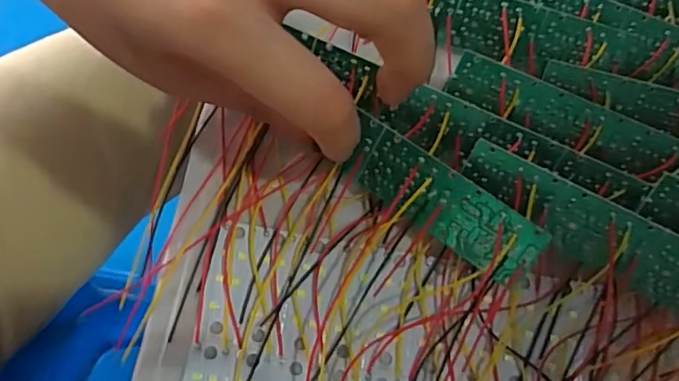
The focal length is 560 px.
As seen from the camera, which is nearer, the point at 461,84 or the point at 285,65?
the point at 285,65

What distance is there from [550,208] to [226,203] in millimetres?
123

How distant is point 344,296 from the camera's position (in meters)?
0.217

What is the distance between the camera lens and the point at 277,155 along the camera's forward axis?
234 millimetres

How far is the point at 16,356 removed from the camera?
0.431 metres

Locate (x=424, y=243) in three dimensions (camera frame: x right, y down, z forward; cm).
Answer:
(3.3, 2.1, 22.0)

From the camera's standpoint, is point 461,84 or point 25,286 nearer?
point 461,84

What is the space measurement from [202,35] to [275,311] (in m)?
0.107

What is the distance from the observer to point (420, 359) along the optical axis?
210mm

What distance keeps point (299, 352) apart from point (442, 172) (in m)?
0.085

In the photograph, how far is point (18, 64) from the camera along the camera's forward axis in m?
0.470

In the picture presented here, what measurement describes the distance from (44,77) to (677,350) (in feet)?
1.540

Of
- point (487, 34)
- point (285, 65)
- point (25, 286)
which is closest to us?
point (285, 65)

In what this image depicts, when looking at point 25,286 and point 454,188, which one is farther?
point 25,286

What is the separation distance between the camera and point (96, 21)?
0.177 metres

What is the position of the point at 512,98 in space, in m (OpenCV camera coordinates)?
(0.068, -0.036, 0.223)

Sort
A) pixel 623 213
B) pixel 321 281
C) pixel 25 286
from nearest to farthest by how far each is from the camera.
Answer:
pixel 623 213 < pixel 321 281 < pixel 25 286

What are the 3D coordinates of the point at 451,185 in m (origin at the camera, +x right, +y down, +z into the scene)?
(0.041, -0.002, 0.204)

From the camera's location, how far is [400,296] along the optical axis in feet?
0.713

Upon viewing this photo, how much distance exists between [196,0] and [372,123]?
0.084 meters

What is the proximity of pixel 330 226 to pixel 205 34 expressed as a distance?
9.6 centimetres

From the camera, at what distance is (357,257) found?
8.72 inches

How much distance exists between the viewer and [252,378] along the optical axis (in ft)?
0.680
